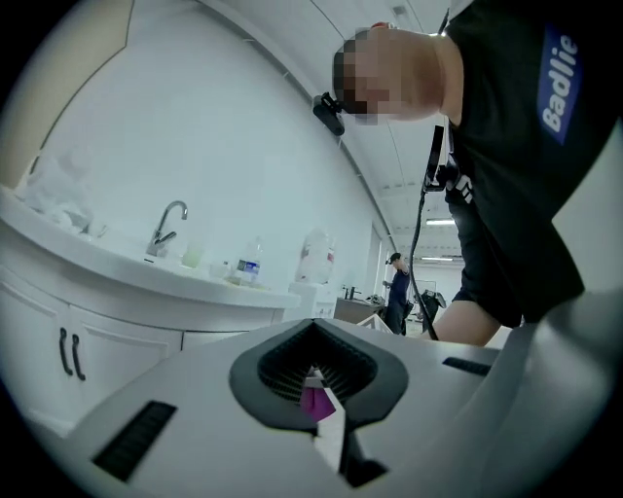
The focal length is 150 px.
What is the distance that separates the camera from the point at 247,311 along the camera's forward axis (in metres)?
0.43

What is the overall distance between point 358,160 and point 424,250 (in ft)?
14.36

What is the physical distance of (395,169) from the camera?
218.1 cm

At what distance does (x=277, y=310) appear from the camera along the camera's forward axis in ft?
1.73

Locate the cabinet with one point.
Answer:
[106,327]

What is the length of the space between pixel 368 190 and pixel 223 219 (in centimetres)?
275.2

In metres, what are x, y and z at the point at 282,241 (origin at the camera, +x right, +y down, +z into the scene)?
(-0.236, -0.060, 1.161)

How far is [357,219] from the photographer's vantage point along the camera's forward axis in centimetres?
234.7

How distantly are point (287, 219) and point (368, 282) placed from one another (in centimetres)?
284.2

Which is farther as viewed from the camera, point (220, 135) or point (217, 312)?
point (220, 135)

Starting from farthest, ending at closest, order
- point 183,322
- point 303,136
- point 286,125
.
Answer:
1. point 303,136
2. point 286,125
3. point 183,322

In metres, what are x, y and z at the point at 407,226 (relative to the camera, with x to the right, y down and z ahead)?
(2.754, -0.668, 3.785)

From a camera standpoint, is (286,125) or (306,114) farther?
(306,114)

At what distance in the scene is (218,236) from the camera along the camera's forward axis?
778 mm

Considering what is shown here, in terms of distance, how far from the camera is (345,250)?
1.99 meters

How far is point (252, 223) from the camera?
0.95 m

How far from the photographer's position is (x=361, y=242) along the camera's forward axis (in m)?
2.48

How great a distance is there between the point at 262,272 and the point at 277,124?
4.248 ft
